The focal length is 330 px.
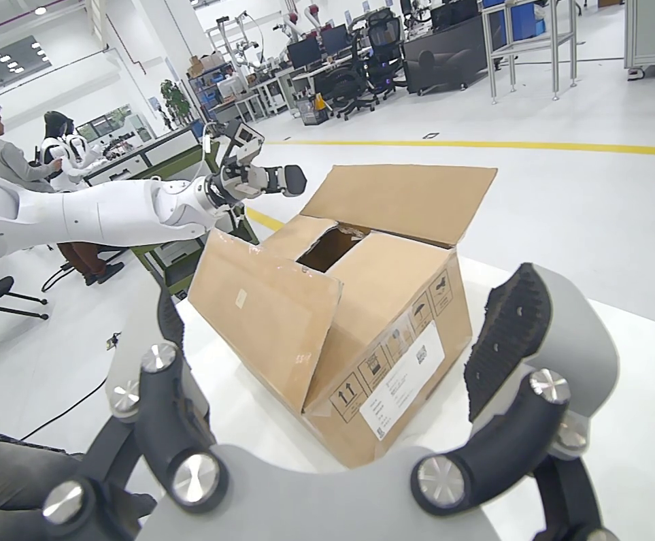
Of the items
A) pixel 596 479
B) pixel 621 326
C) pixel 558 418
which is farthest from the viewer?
pixel 621 326

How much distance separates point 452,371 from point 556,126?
2.614m

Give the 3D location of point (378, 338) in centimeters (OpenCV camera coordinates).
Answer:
(4.6, 6.5, 31.2)

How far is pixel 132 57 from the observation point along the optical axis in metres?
5.519

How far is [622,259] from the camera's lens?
3.849 feet

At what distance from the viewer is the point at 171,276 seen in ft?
6.544

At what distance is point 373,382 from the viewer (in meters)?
0.325

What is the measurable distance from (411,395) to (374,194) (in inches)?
10.89

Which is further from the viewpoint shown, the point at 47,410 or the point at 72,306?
the point at 72,306

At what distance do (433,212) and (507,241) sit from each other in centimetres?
133.2

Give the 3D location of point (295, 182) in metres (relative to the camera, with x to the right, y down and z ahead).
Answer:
(-0.062, -0.158, 0.576)

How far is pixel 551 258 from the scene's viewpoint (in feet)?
4.338

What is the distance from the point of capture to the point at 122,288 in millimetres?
2511

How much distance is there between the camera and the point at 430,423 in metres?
0.386

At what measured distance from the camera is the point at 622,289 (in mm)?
1079

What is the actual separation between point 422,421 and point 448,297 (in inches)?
6.15

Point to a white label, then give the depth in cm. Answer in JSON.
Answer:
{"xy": [401, 373], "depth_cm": 35.3}

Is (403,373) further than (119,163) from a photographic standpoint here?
No
